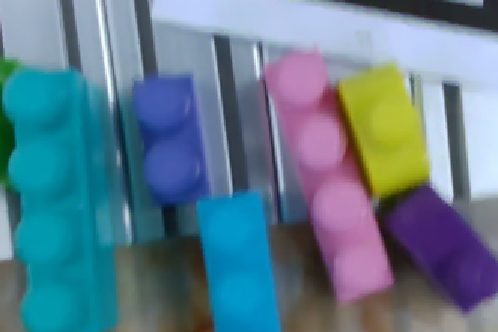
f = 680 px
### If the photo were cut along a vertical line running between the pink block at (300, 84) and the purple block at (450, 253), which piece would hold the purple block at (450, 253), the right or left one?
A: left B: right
B

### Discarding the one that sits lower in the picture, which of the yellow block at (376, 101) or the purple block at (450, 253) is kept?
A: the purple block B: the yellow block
B

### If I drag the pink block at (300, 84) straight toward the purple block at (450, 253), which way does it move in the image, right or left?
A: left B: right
B

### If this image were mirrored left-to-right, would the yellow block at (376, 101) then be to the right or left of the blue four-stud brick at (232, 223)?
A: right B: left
B

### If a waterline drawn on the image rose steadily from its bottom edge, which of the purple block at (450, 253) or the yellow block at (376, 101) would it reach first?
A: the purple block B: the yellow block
A

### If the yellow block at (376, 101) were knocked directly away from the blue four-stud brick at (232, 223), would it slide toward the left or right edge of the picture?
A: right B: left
A

